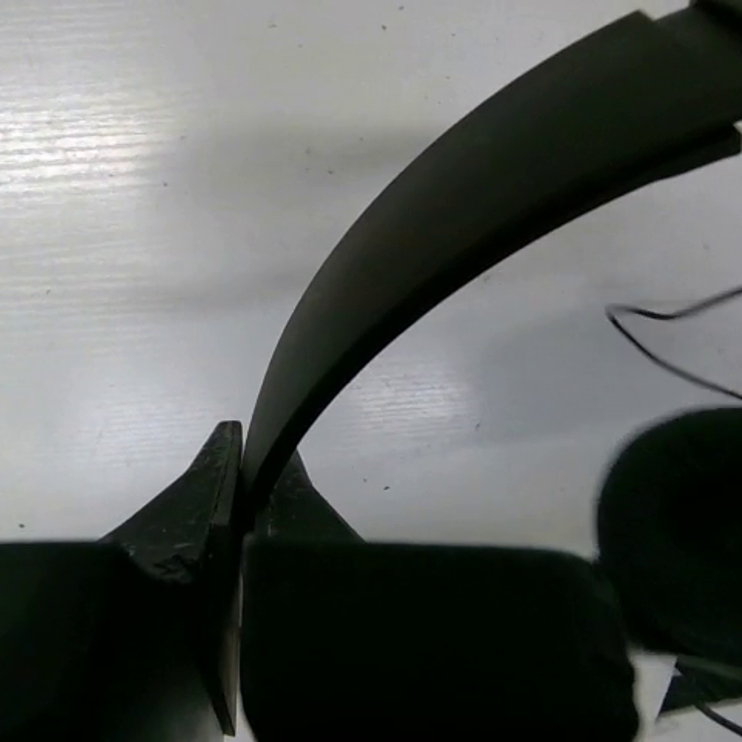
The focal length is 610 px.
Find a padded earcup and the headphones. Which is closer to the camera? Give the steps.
Padded earcup: pixel (687, 526), depth ≈ 15.5 cm
Headphones: pixel (639, 104), depth ≈ 6.0 cm
Depths: 6.0 < 15.5
Closer to the camera: headphones
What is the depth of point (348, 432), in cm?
31.7
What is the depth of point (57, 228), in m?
0.26
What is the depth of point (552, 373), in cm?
32.6
